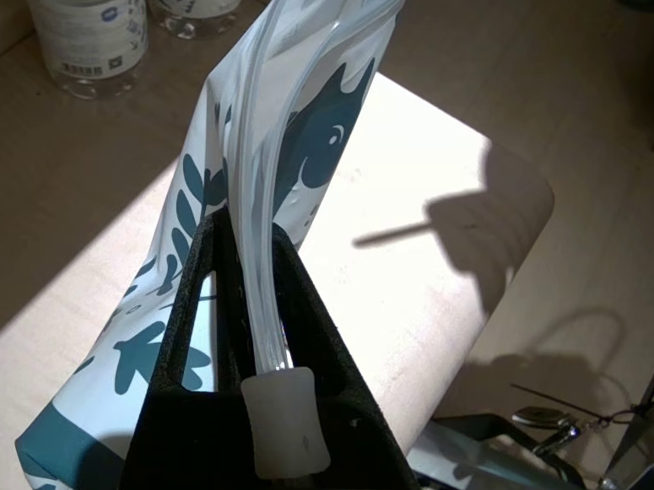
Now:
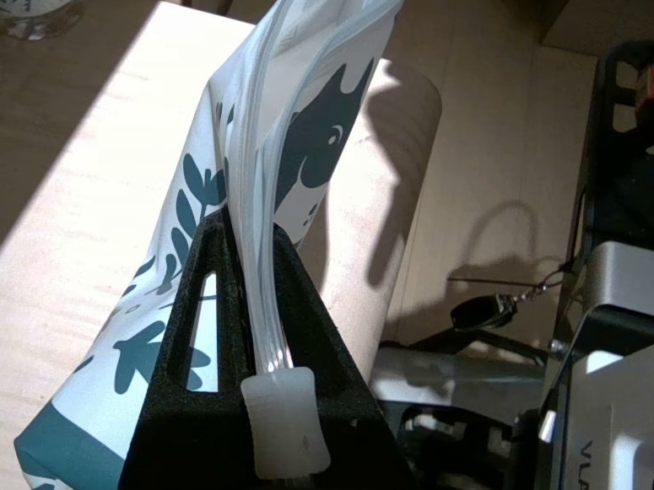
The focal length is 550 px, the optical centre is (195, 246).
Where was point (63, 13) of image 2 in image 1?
[218, 22]
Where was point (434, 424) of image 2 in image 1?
out of view
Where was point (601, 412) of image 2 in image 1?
out of view
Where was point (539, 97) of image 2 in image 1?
[639, 208]
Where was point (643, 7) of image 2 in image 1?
out of view
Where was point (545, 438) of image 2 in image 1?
out of view
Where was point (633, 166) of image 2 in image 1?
out of view
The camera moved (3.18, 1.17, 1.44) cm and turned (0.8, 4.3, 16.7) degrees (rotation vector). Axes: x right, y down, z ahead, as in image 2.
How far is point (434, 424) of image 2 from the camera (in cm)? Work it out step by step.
Same point in image 1: out of view, so can't triangulate
Depth ~ 79.3 cm
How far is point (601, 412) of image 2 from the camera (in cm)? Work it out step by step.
Same point in image 1: out of view, so can't triangulate
Depth ~ 32.6 cm
